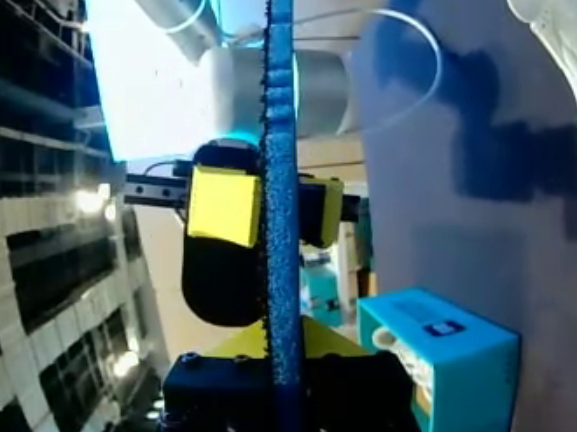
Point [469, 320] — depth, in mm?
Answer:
Approximately 515 mm.
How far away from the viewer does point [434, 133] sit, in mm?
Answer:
It's 619 mm away.
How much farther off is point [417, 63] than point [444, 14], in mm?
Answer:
The gap is 138 mm.
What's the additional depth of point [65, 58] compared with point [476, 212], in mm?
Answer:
Something like 3791 mm.
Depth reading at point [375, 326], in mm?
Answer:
It's roughly 719 mm from the lens.
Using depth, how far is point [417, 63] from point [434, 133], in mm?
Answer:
~144 mm
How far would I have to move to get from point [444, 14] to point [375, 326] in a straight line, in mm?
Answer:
Roughly 596 mm in a straight line.
